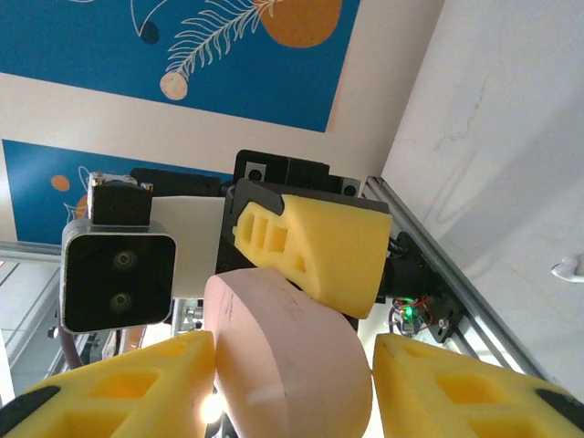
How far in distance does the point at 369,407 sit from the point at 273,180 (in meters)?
0.105

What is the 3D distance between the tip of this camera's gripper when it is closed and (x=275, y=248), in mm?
29

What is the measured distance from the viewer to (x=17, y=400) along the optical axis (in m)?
0.059

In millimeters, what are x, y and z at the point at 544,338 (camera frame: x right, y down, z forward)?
(254, 120, 352)

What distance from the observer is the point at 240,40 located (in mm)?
641

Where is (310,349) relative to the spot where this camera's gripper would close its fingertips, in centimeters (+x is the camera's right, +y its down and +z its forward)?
(0.3, -0.5, -1.6)

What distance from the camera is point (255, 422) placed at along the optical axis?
80mm

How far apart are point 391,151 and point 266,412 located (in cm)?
69.8

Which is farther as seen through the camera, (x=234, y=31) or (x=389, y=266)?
(x=234, y=31)

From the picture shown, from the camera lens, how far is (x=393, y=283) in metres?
0.516

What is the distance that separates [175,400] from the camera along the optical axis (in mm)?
63

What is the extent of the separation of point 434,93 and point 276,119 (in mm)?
296

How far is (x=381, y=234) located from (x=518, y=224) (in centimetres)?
38.1

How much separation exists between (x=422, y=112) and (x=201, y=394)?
639mm

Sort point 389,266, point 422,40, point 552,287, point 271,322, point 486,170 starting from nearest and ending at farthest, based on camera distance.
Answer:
point 271,322
point 552,287
point 486,170
point 389,266
point 422,40

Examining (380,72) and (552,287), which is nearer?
(552,287)

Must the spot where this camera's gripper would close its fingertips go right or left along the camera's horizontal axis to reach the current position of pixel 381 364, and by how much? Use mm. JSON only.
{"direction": "right", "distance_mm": 21}

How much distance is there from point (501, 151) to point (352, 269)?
1.421 feet

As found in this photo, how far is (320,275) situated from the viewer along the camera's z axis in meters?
0.089

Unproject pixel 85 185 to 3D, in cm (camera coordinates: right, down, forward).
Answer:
(-42.3, -6.6, 73.7)

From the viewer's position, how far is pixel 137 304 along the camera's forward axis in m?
0.146

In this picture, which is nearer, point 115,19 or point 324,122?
point 115,19

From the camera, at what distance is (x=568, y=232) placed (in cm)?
34.1

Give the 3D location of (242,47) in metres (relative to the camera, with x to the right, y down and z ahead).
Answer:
(-0.085, -0.308, 0.647)

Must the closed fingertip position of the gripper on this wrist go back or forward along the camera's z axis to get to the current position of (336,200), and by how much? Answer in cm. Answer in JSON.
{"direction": "forward", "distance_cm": 3.3}

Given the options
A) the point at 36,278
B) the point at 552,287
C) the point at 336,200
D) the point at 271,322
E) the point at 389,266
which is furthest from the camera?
the point at 36,278

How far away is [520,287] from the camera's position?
1.265ft
